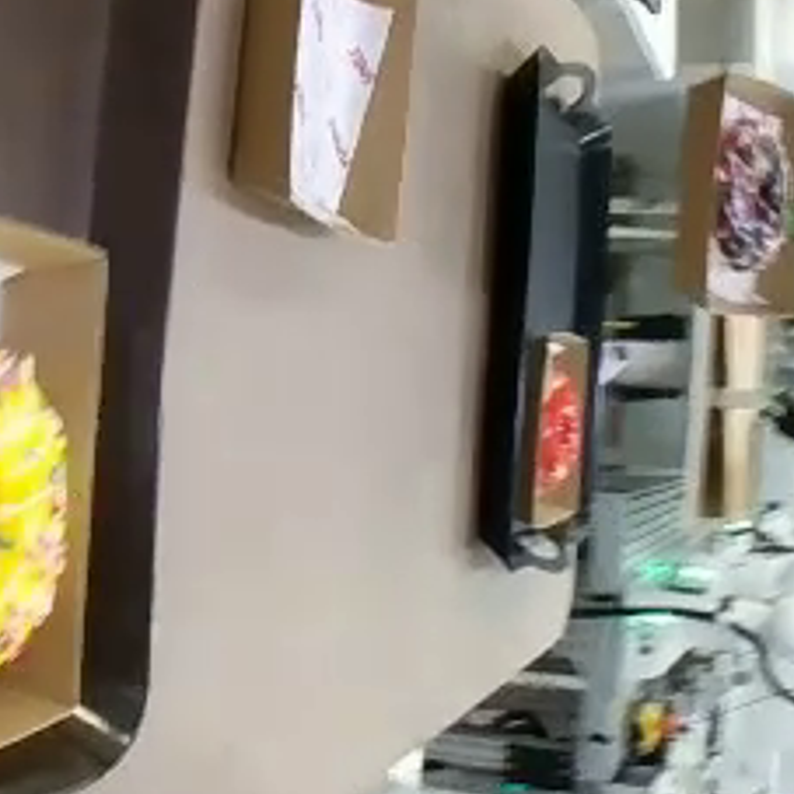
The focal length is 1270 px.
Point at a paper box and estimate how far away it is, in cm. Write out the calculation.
Pixel: (729, 99)
Opposite edges: (735, 308), (754, 77)
Size in the image = √((754 − 735)² + (308 − 77)²) = 232 px
Real size ≈ 14.1 cm
Depth = focal length × real size / size in the image = 1270 × 14.1 / 232 = 77.2 cm
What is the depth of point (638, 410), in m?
2.880
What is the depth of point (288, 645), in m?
0.612
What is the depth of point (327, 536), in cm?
65.2
